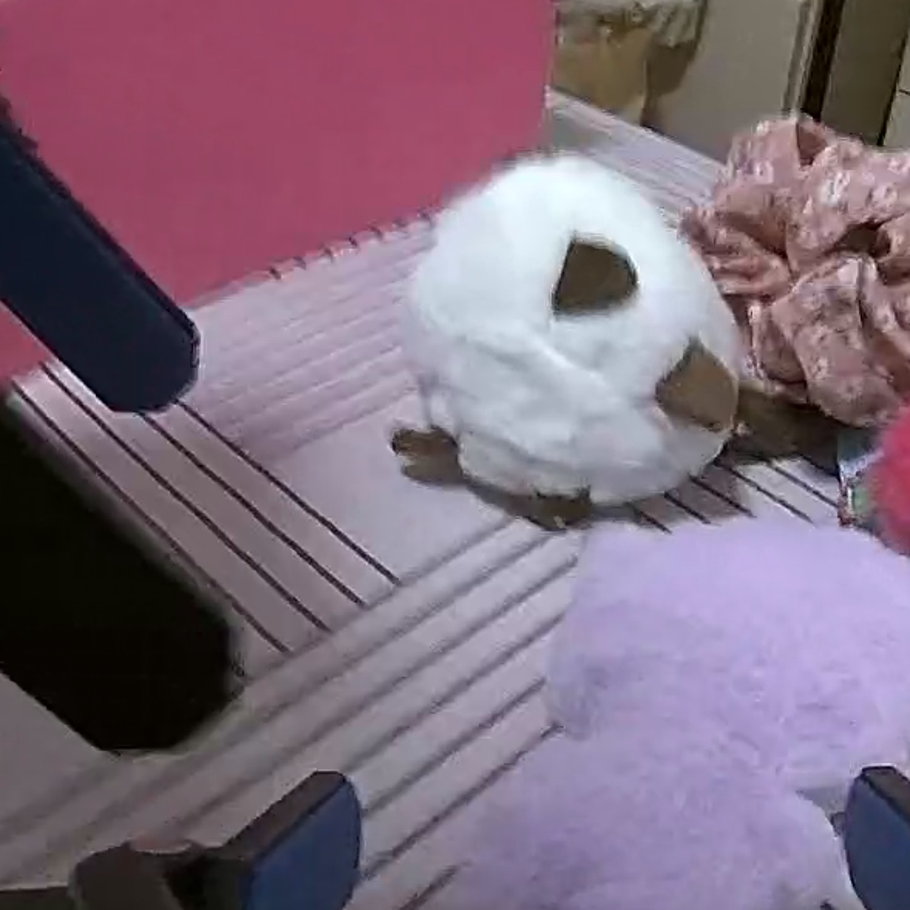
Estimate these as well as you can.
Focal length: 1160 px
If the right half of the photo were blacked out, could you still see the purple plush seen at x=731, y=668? No
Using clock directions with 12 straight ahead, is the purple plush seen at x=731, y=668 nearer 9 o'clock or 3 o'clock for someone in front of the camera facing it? 9 o'clock
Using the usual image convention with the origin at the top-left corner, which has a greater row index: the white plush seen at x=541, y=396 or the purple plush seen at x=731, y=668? The purple plush
